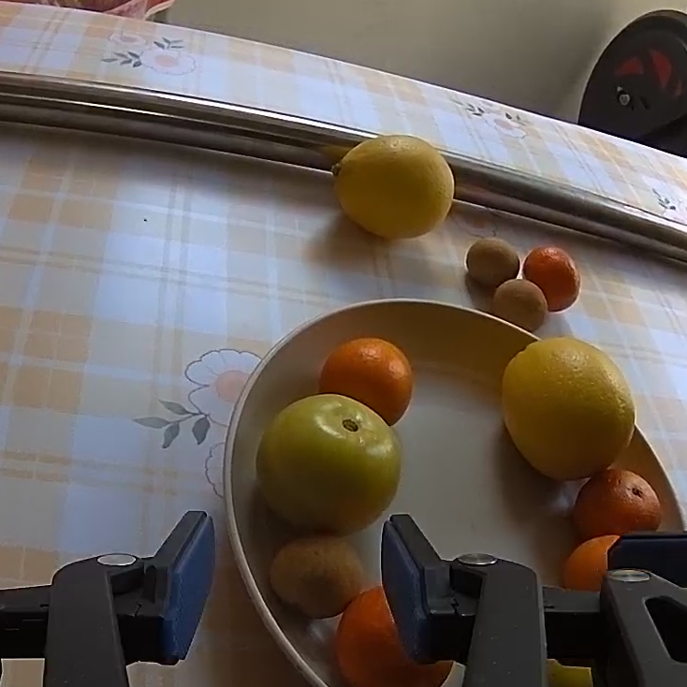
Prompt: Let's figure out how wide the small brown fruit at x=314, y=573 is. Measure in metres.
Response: About 0.027 m.

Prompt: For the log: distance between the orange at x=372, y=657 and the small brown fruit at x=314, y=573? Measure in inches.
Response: About 1.3 in.

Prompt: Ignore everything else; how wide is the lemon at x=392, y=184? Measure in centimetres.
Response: About 6.1 cm.

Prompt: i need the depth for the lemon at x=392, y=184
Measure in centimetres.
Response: About 33.7 cm.

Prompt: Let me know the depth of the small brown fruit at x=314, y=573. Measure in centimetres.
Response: About 20.9 cm.

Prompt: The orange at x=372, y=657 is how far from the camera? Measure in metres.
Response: About 0.189 m.

